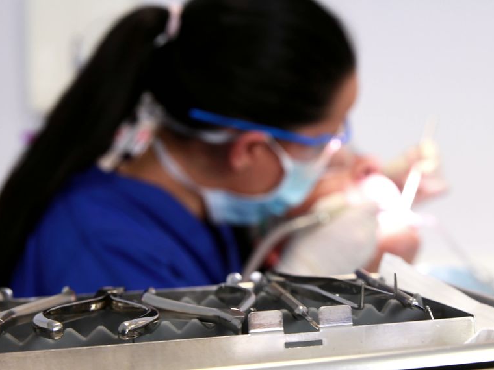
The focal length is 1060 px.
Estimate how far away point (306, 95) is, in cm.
103.9
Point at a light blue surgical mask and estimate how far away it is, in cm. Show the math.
Position in the image: (246, 202)
Edges: (163, 167), (318, 180)
Span in the image = √((318 − 163)² + (180 − 167)²) = 156 px
True span ≈ 16.2 cm
Depth = focal length × true span / span in the image = 1060 × 16.2 / 156 = 110.1 cm
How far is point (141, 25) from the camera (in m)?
1.079
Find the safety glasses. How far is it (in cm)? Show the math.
Position in the image: (270, 130)
Edges: (190, 117), (348, 141)
Span in the image = √((348 − 190)² + (141 − 117)²) = 160 px
True span ≈ 15.9 cm
Depth = focal length × true span / span in the image = 1060 × 15.9 / 160 = 105.3 cm
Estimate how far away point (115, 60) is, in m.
1.063
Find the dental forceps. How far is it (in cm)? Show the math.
Position in the image: (92, 305)
Edges: (33, 319), (156, 311)
Span in the image = √((156 − 33)² + (319 − 311)²) = 123 px
True span ≈ 7.2 cm
Depth = focal length × true span / span in the image = 1060 × 7.2 / 123 = 62.0 cm
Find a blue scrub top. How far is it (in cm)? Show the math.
Position in the image: (120, 241)
Edges: (28, 241), (234, 243)
Span in the image = √((234 − 28)² + (243 − 241)²) = 206 px
True span ≈ 19.5 cm
Depth = focal length × true span / span in the image = 1060 × 19.5 / 206 = 100.3 cm
